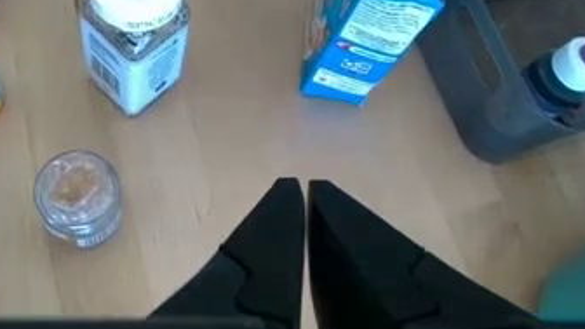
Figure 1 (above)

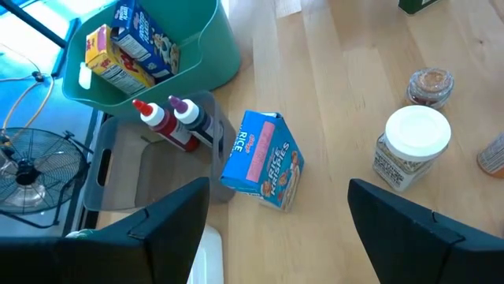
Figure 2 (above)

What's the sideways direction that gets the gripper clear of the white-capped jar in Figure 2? left
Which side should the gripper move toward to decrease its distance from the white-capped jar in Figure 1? left
